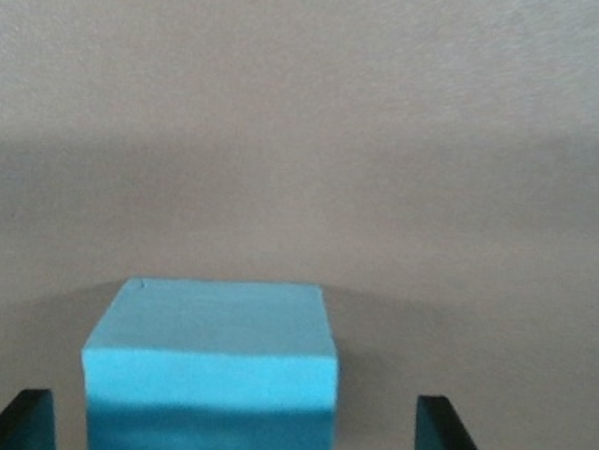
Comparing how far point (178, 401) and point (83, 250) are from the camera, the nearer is point (178, 401).
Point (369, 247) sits one hundred ninety-five millimetres from the camera.
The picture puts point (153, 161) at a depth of one hundred eighty-seven millimetres.
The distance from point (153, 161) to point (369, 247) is seventy-two millimetres.
